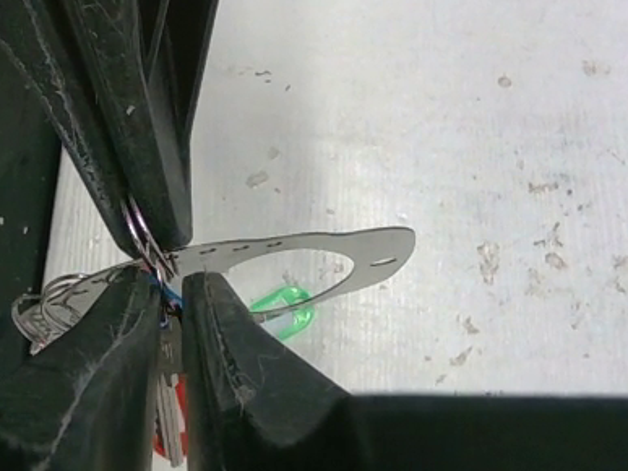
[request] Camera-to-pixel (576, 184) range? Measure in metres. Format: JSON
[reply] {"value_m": 0.391}
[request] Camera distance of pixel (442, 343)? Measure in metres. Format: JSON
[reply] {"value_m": 0.363}
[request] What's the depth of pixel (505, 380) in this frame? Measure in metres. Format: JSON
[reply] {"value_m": 0.361}
